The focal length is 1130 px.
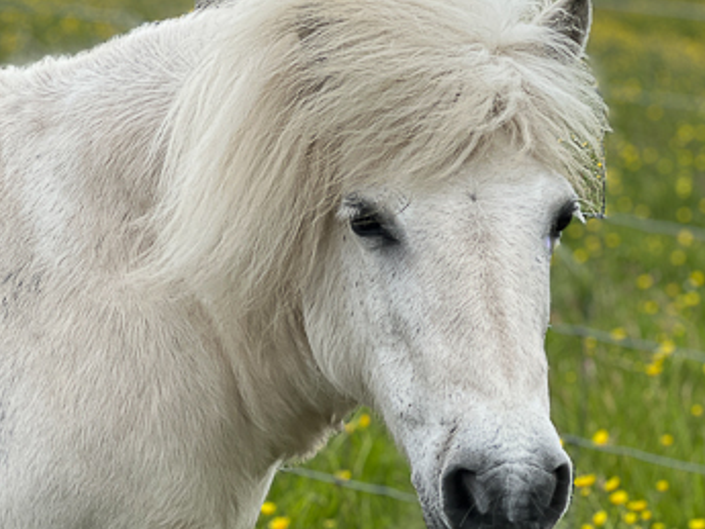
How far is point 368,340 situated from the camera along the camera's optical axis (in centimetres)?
169

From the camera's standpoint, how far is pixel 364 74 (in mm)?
1647

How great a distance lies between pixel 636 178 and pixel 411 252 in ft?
18.2

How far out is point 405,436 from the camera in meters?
1.62

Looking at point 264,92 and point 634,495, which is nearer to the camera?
point 264,92

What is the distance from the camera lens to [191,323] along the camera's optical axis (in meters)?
1.83

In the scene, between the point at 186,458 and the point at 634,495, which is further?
the point at 634,495

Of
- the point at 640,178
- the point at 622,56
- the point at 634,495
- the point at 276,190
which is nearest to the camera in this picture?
the point at 276,190

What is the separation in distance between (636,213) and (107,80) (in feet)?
15.8

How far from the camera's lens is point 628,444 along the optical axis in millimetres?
3718

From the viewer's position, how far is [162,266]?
1766mm

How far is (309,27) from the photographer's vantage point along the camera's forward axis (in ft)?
5.60

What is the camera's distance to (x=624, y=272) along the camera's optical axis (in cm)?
553

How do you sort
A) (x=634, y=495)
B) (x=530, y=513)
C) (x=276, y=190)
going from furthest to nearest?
1. (x=634, y=495)
2. (x=276, y=190)
3. (x=530, y=513)

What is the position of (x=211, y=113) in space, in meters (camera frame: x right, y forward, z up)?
(-0.21, 1.73, 0.23)

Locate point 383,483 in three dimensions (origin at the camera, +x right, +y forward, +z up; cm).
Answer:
(10, 353, -69)

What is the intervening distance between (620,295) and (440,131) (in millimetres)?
3688

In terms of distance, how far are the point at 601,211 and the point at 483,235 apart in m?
0.41

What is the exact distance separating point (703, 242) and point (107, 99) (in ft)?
14.4

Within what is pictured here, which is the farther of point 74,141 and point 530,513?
point 74,141

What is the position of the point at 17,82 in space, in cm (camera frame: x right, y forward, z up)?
(-59, 203, 32)

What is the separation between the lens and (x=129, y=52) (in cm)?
201

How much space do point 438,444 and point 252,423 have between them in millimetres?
468
